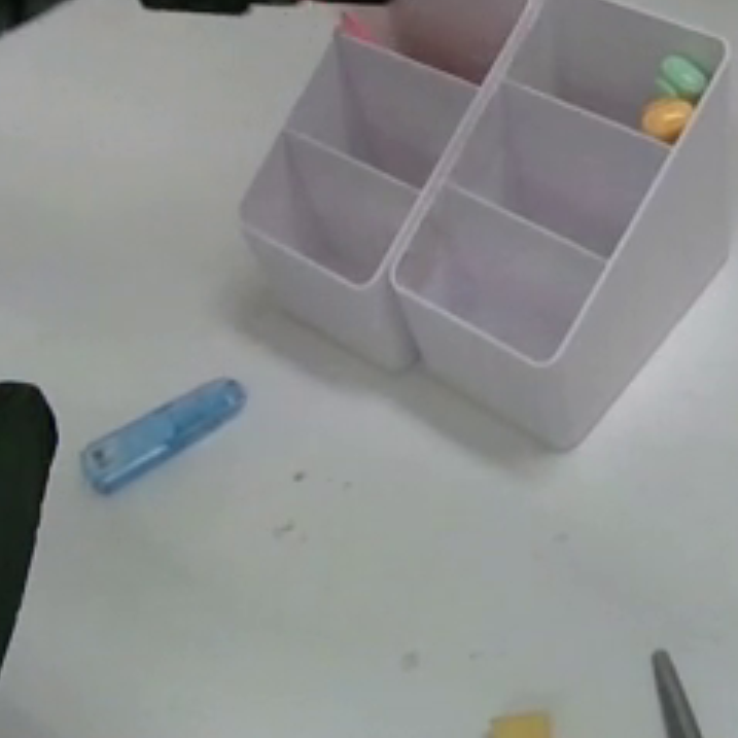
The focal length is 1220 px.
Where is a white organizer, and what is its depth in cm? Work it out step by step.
Position in the image: (464, 205)
Edge pixels: (308, 90), (711, 277)
Size in pixels = √((711 - 308)² + (277 - 90)²) = 444 px
Real size ≈ 21.7 cm
Distance = focal length · real size / size in pixels = 1220 · 21.7 / 444 = 59.6 cm
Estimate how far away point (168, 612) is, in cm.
54.0
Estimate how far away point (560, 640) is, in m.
0.497
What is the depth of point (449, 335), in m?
0.542
